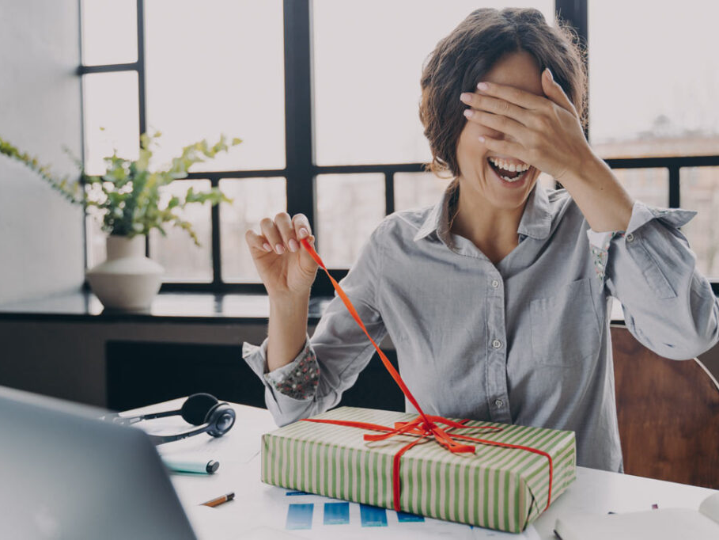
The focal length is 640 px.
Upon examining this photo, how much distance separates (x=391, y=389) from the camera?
7.32 ft

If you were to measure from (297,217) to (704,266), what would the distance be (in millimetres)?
1968

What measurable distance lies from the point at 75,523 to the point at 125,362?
96.1 inches

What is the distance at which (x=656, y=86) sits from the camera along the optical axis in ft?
7.87

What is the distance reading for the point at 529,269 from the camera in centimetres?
114

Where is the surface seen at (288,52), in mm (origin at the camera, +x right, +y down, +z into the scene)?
(-306, -933, 2742)

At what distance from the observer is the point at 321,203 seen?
277 centimetres

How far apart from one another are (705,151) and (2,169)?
2804 millimetres

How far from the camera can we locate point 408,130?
8.75 feet

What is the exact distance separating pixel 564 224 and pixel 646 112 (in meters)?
1.53

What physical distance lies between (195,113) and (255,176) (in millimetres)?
424

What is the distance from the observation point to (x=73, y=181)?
2.99m

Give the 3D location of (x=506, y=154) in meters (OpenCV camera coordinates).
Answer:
(0.23, -0.18, 0.99)

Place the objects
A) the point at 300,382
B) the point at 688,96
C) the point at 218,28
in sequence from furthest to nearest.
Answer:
the point at 218,28 > the point at 688,96 > the point at 300,382

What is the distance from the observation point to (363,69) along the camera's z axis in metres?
2.70

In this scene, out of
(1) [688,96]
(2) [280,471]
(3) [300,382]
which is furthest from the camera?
(1) [688,96]

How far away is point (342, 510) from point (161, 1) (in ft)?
9.21

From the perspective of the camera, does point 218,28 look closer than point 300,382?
No

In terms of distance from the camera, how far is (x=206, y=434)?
1.12 m

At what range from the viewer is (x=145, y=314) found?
2.34 meters

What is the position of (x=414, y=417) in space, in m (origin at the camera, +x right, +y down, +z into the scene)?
(0.08, 0.21, 0.91)

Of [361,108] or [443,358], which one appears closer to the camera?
[443,358]

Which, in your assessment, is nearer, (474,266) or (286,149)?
(474,266)
